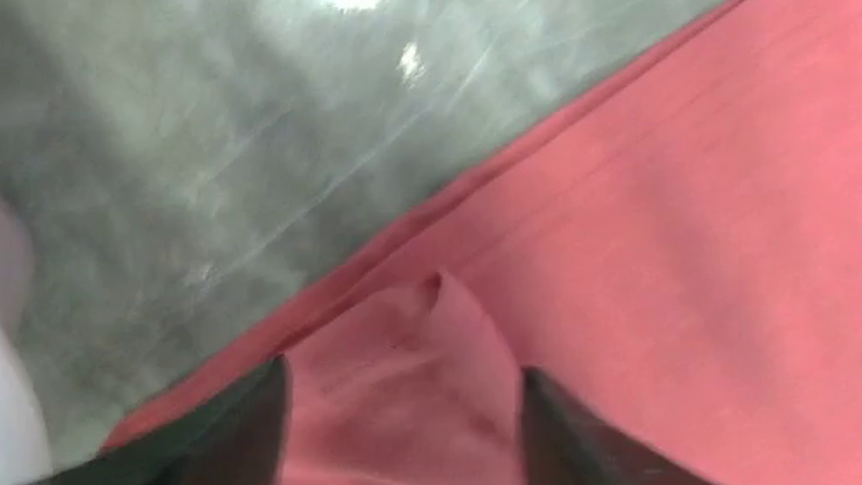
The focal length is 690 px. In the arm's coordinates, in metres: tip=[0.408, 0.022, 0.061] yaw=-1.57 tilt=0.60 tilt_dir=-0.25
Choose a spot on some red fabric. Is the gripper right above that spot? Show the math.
Red fabric: pixel (735, 245)
Spot straight below the gripper: (382, 312)
Offset right in the picture ≈ 0.105 m
Offset up in the picture ≈ 0.017 m
Picture right, in the arm's axes = (cos(yaw), sin(yaw)) = (cos(-1.57), sin(-1.57)) = (0.001, -1.000)
Picture up, in the arm's axes = (-sin(yaw), cos(yaw)) = (1.000, 0.001)
Move = offset right * picture right + offset up * picture up = 0.105 * (0.001, -1.000) + 0.017 * (1.000, 0.001) = (0.017, -0.105) m
New position = tip + move = (0.408, 0.022) + (0.017, -0.105) = (0.425, -0.083) m
Distance to move = sqrt(0.017^2 + (-0.105)^2) = 0.106 m
Lined up (within 0.02 m)? 0.106 >= 0.02, so no
